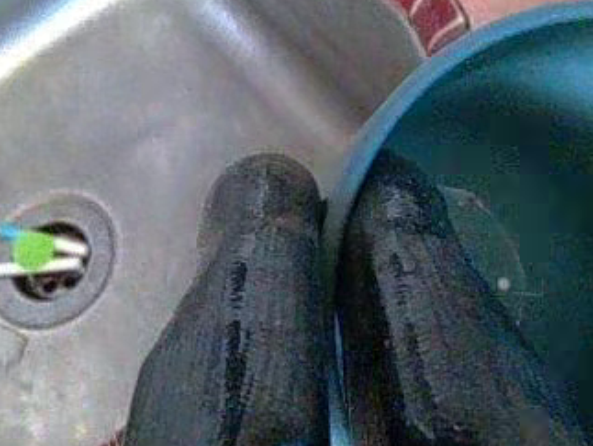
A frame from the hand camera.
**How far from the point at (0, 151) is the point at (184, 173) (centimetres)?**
12.4cm

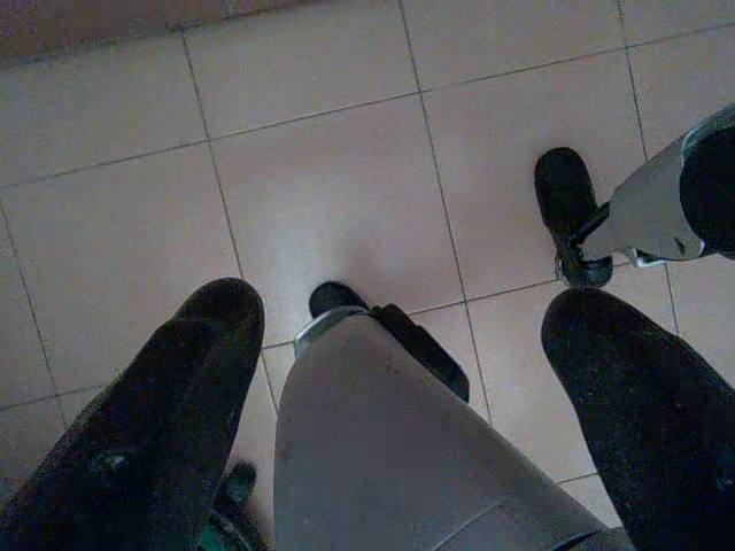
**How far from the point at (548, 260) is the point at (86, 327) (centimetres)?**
61.6cm

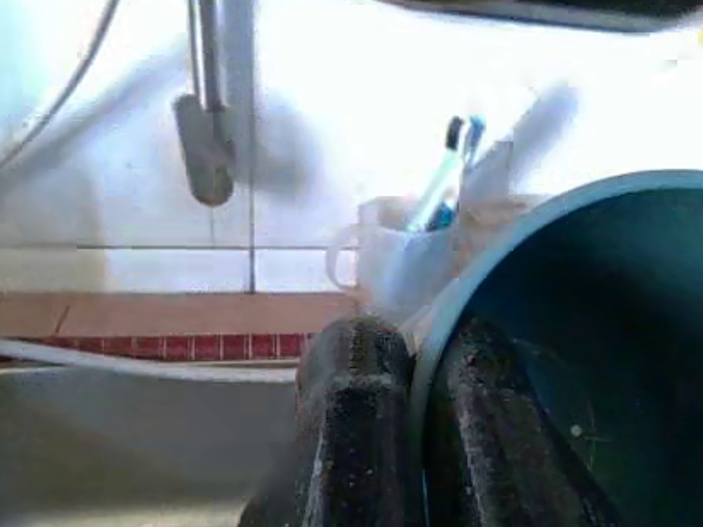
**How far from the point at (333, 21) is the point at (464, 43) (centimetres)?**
8.9cm

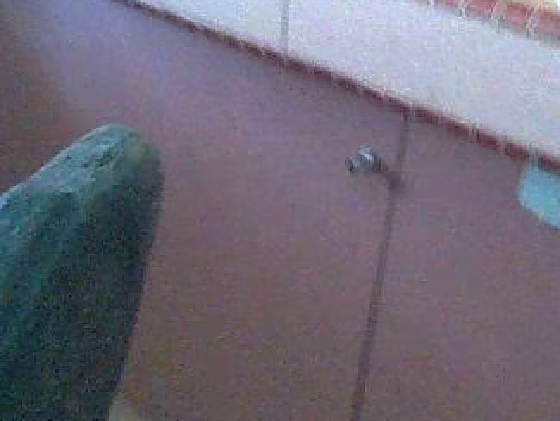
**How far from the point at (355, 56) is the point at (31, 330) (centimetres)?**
36.7cm

